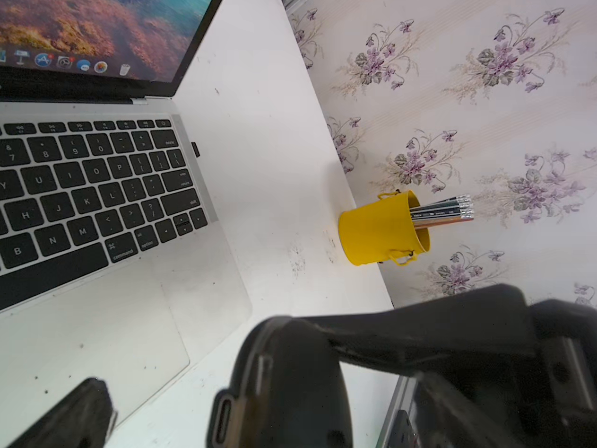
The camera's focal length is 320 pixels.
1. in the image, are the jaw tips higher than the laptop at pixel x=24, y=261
no
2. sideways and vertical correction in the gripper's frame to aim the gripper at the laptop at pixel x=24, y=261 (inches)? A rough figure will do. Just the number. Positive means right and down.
(-6, 1)
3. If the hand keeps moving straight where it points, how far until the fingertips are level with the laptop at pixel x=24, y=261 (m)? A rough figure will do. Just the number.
0.09
